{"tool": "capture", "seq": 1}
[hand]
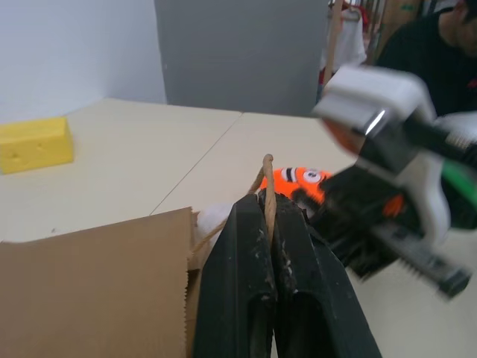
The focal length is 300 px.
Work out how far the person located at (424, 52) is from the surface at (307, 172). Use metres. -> ~0.859 m
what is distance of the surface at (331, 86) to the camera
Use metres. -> ~0.133 m
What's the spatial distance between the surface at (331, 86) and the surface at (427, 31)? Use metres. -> ~1.050 m
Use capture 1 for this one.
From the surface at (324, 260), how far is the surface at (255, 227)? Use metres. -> ~0.017 m
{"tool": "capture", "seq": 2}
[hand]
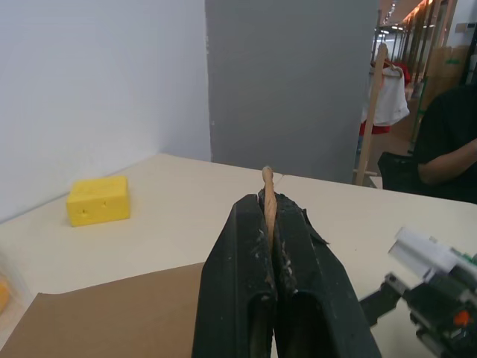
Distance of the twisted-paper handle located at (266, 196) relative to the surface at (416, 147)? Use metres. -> ~1.026 m
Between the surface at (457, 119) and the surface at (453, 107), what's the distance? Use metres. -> ~0.040 m
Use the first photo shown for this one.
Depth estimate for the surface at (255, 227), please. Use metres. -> ~0.070 m
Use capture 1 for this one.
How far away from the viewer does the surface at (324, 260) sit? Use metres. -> ~0.064 m
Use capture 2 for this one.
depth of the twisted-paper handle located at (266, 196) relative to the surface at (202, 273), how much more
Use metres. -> ~0.020 m
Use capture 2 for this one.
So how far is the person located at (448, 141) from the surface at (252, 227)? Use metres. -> ~1.061 m
